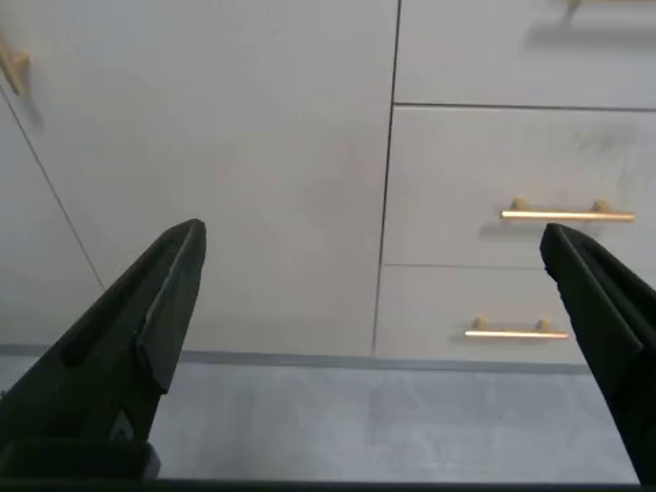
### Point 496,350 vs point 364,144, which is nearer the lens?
Point 364,144 is nearer.

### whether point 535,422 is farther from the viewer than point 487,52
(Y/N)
Y

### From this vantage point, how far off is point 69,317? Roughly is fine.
77 centimeters or so.

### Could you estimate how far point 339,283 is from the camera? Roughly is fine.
69 centimeters or so.

